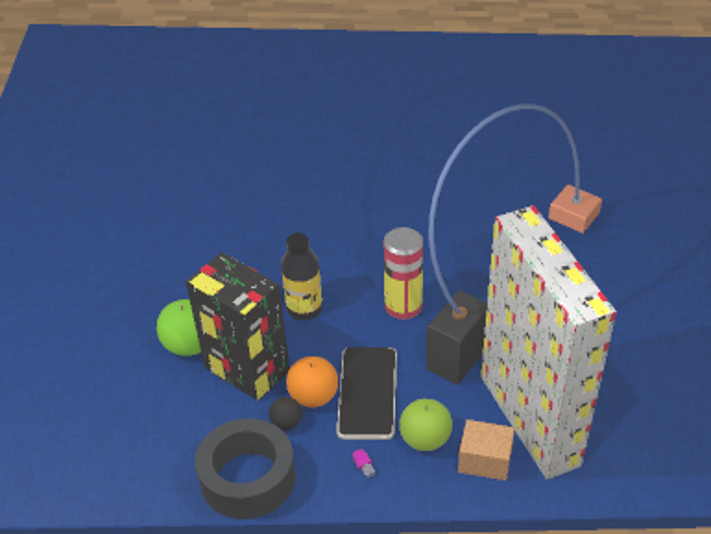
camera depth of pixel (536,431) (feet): 4
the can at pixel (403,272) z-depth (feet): 5
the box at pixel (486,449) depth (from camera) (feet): 4
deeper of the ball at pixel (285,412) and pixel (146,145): pixel (146,145)
